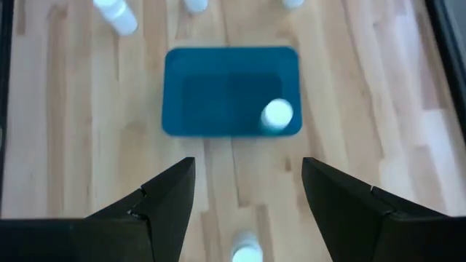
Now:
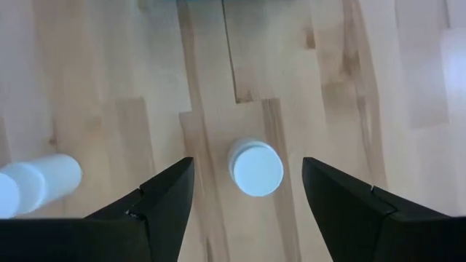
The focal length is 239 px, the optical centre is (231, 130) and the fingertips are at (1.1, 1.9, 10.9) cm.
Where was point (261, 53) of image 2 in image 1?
[256, 173]
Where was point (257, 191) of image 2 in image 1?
out of view
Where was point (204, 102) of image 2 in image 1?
[218, 206]
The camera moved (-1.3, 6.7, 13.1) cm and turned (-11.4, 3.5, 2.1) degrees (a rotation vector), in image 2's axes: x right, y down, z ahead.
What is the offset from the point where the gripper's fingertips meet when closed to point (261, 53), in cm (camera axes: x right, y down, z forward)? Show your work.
Match in image 1: (256, 173)
Lens distortion: small
Without the rotation = (256, 173) rotated by (11.4, -3.5, -2.1) degrees = (242, 124)
Disparity in y = 124 − 53 = 71 px
Pixels from centre = 124 − 130 = -6 px
Depth = (focal length × move down − pixels from centre × move ahead) ÷ disparity = (239 × 6.7 − (-6) × 13.1) ÷ 71 = (1601.3 − (-78.6)) ÷ 71 = 1679.9 ÷ 71 = 23.7 cm
Right of the camera = (x − centre x) × depth ÷ focal length = (261 − 231) × 23.7 ÷ 239 = 3.0 cm
Down from the camera = (y − centre y) × depth ÷ focal length = (53 − 130) × 23.7 ÷ 239 = -7.6 cm
Offset = (right, down, depth) − fingertips = (3.0, -7.6, 23.7) − (1.1, 1.9, 10.9) = (1.9, -9.5, 12.8) cm
Between the fingers? no
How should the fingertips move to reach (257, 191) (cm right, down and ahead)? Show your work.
Match in image 1: out of view, so can't triangulate
Depth by eye ≈ 16.2 cm
Right of the camera = (x − centre x) × depth ÷ focal length = (257 − 231) × 16.2 ÷ 239 = 1.8 cm
Down from the camera = (y − centre y) × depth ÷ focal length = (191 − 130) × 16.2 ÷ 239 = 4.1 cm
Offset = (right, down, depth) − fingertips = (1.8, 4.1, 16.2) − (1.1, 1.9, 10.9) = (0.7, 2.2, 5.3) cm
Between the fingers? no
